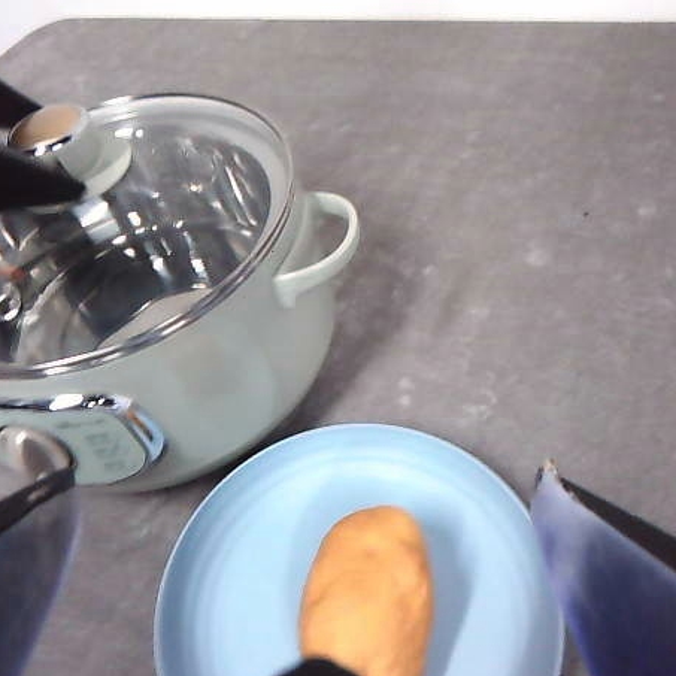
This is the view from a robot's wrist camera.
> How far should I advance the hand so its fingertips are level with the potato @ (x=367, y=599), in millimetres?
The approach depth from the fingertips to the potato @ (x=367, y=599) is about 122 mm.
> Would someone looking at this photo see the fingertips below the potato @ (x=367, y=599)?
No.
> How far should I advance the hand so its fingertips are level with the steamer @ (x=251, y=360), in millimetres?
The approach depth from the fingertips to the steamer @ (x=251, y=360) is about 224 mm.
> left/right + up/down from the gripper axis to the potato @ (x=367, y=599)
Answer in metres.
The alignment correction needed for the potato @ (x=367, y=599) in gripper coordinates is 0.027 m to the right and 0.134 m down.
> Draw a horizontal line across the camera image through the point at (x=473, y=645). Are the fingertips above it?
Yes.
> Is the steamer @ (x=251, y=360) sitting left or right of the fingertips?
The steamer @ (x=251, y=360) lies to the gripper's left.
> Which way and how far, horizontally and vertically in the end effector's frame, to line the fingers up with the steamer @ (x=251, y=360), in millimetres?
In the end effector's frame, pointing the fingers straight at the steamer @ (x=251, y=360) calls for a shift of 30 mm to the left and 62 mm down.
